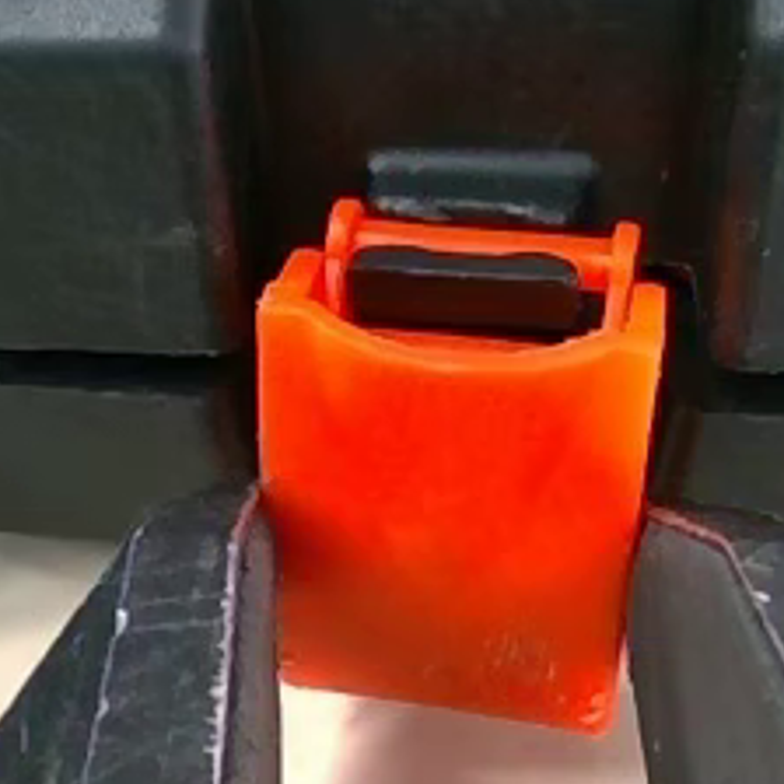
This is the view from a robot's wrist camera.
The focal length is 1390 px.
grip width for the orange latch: 0.03 m
